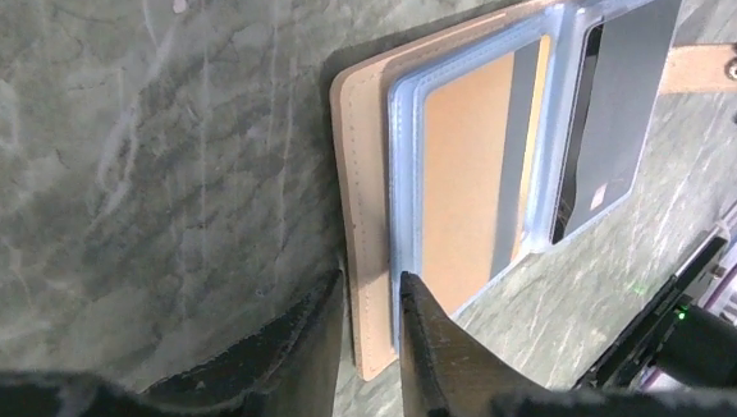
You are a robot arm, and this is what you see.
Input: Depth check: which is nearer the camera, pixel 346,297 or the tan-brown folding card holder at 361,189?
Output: The tan-brown folding card holder at 361,189.
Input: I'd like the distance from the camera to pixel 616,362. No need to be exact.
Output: 402 millimeters.
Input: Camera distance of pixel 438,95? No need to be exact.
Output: 132 millimeters.
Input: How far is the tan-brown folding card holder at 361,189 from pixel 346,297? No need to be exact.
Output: 38 millimeters.
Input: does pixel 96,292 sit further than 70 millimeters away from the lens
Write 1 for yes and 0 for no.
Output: 1
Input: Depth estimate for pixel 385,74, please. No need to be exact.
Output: 123 millimeters.
